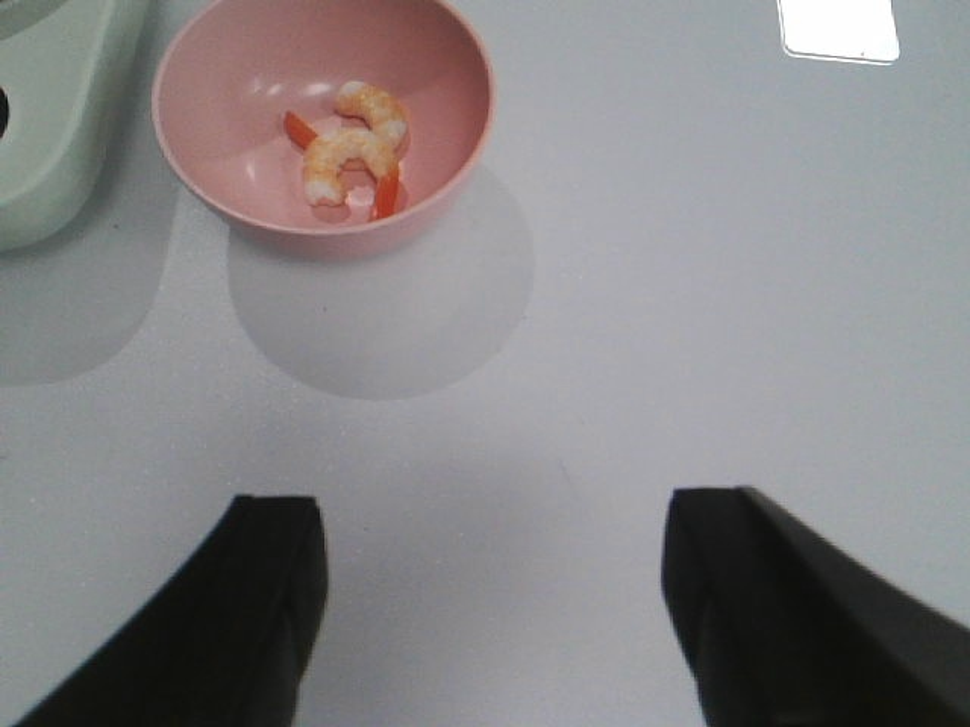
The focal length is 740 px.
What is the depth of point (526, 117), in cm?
37.4
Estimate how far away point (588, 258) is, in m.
0.345
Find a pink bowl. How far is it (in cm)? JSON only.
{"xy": [250, 59], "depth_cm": 33.0}
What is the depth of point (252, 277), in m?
0.331
